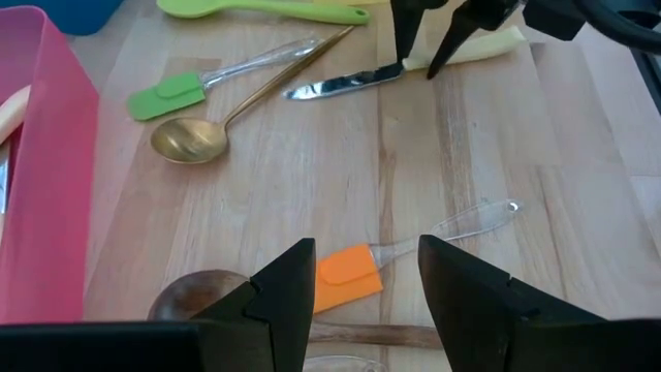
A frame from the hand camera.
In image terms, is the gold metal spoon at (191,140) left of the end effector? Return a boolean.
True
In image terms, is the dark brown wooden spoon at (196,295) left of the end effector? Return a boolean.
True
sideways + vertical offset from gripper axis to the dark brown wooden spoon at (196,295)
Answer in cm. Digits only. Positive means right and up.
(-8.9, -6.8)
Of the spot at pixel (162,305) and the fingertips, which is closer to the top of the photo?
The fingertips
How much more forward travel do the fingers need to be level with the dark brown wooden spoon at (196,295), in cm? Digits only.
6.3
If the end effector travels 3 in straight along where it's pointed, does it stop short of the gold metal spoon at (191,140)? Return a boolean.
True
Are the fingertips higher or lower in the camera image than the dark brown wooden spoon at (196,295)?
Higher
